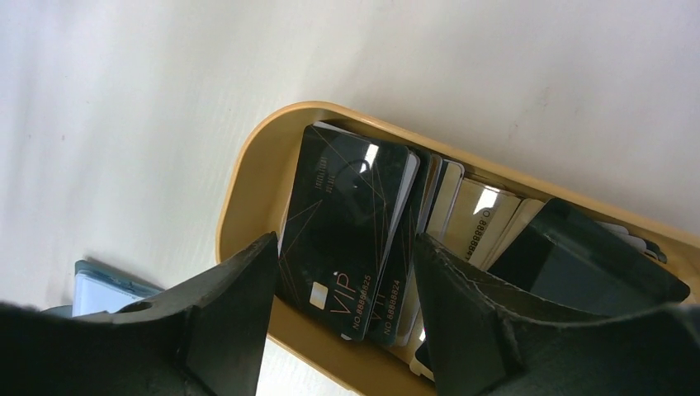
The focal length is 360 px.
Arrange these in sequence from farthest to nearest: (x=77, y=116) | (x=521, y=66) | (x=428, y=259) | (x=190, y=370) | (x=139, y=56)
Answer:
(x=77, y=116)
(x=139, y=56)
(x=521, y=66)
(x=428, y=259)
(x=190, y=370)

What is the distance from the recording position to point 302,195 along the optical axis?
0.545 ft

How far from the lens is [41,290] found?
11.49 inches

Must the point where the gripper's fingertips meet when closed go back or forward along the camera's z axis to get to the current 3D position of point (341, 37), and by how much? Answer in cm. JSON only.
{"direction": "forward", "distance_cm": 2.7}

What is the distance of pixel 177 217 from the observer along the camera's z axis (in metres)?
0.23

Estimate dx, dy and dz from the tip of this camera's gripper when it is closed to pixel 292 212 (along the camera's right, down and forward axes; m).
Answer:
(-0.025, -0.011, 0.019)

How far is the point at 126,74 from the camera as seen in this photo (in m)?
0.24

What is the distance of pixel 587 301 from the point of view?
0.411 feet

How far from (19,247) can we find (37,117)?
11.3 cm

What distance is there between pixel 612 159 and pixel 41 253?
1.273ft

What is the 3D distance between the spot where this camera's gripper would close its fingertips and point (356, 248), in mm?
8

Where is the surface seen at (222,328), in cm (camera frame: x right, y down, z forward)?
(-3.0, 3.1, 8.4)

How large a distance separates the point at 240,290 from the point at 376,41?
13.1 cm

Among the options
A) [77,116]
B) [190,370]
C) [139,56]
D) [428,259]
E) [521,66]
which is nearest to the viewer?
[190,370]

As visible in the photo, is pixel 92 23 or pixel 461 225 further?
pixel 92 23

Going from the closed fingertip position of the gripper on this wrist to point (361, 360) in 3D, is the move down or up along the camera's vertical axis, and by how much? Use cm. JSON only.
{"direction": "down", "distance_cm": 5.3}

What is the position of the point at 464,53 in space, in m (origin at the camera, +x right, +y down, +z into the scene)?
(0.051, -0.064, 0.155)

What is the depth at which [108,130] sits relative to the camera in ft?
0.81

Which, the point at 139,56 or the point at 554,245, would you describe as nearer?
the point at 554,245

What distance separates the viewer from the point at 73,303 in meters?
0.25

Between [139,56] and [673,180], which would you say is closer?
[673,180]

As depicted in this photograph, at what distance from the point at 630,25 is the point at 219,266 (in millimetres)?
168

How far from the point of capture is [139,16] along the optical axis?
228mm

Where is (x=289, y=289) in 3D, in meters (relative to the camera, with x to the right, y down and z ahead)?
(-0.028, 0.043, 0.170)

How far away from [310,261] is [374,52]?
0.339ft

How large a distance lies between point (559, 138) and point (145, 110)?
237mm

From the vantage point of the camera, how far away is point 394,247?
0.485 feet
